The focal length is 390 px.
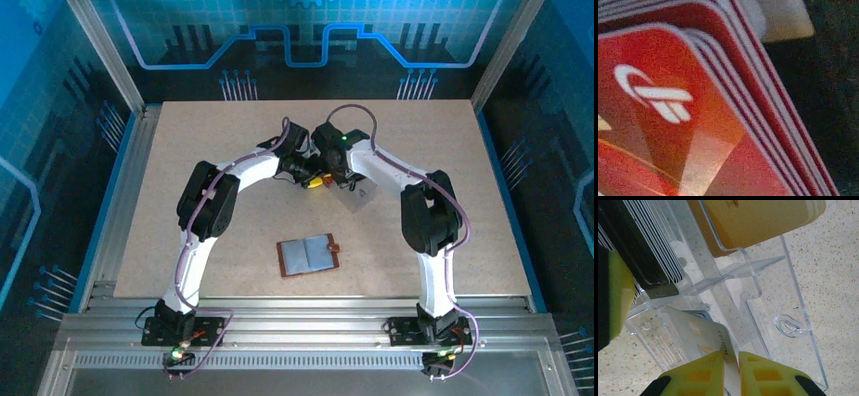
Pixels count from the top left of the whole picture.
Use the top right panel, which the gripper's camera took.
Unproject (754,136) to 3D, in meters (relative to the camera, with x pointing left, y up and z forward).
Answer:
(-0.003, -0.005, 0.050)

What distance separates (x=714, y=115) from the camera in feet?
0.158

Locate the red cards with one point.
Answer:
(653, 161)

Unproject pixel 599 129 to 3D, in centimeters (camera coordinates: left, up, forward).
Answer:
(1.9, -0.5, 5.9)

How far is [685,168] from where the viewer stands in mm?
60

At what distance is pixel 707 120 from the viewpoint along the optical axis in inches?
1.93

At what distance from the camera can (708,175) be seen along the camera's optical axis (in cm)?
6.0

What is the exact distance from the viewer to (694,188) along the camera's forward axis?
65 mm

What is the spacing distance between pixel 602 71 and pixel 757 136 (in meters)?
0.021

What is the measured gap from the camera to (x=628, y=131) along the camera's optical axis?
0.186ft

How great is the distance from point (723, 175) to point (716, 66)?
22mm

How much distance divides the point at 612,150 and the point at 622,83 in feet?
0.060

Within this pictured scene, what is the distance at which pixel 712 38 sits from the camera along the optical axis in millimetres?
43

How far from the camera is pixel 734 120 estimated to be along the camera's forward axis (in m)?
0.048
